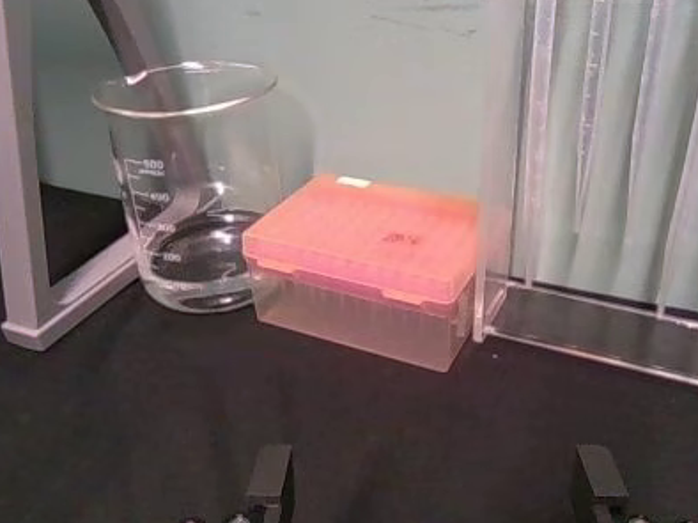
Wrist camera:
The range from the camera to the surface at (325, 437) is 0.309 m.
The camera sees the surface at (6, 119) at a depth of 0.336 m.
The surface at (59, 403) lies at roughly 0.339 m from the camera.
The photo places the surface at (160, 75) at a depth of 0.405 m.
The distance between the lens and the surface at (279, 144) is 0.441 m.
